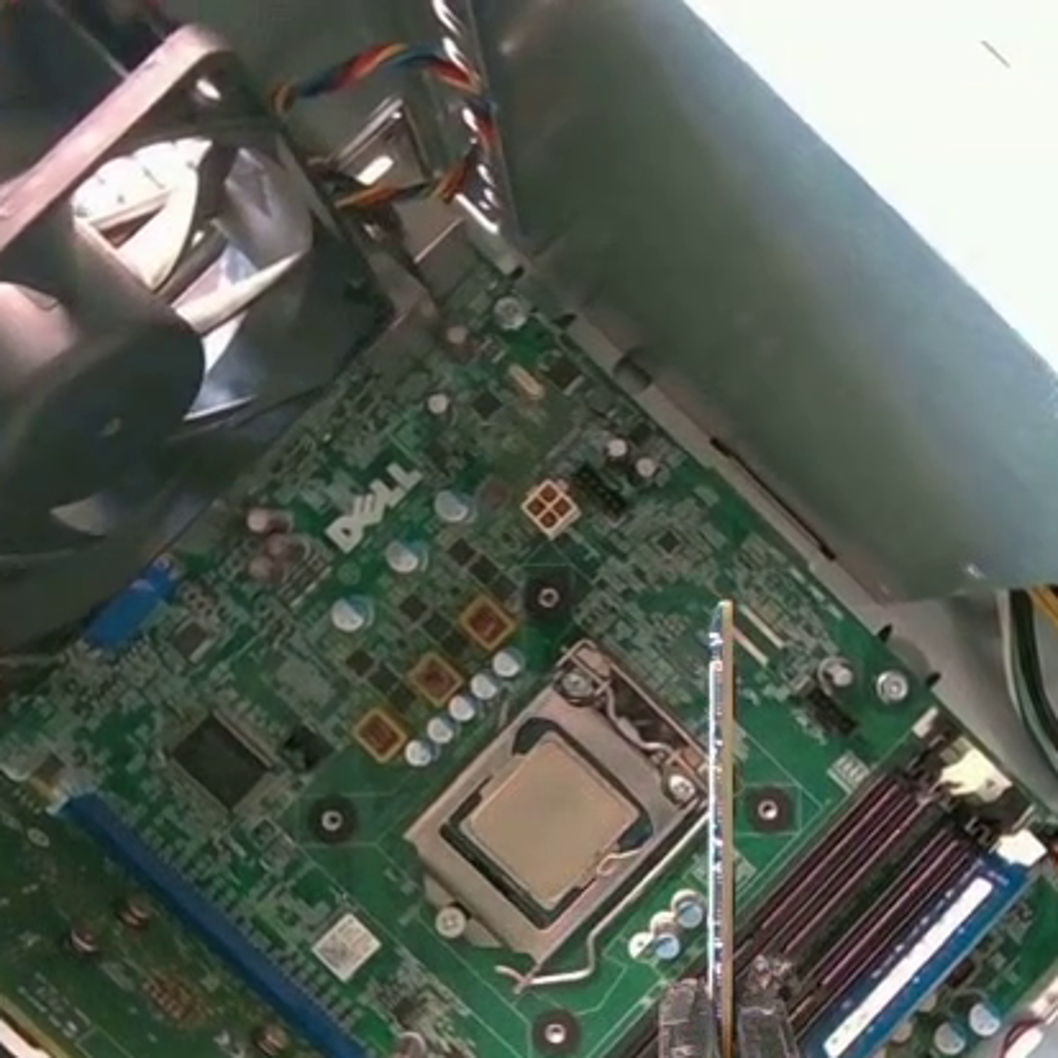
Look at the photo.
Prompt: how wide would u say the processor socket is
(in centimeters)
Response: 5 centimeters

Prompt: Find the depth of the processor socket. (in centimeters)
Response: 25 centimeters

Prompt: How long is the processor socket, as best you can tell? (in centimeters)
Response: 7 centimeters

